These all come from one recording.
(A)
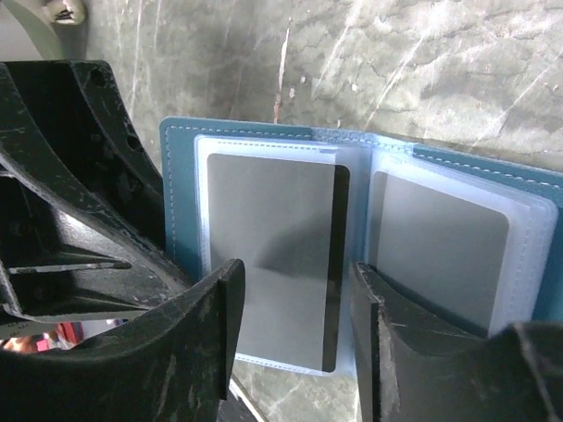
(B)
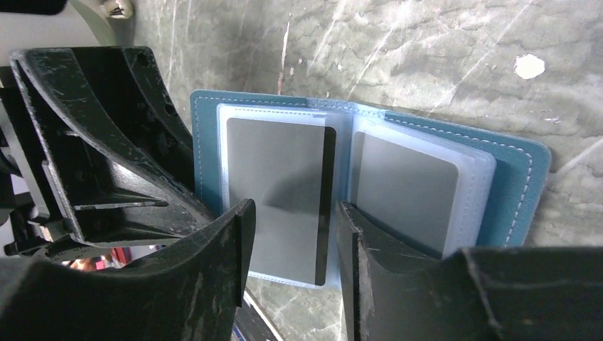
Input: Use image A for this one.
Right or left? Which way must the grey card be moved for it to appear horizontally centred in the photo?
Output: left
